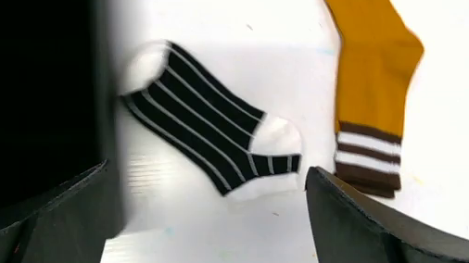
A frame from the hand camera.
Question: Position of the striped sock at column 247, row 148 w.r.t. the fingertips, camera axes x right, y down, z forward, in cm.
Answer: [2.7, 0.0, 20.6]

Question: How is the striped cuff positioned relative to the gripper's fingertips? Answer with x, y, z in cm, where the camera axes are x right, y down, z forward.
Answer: [15.4, 0.4, 22.7]

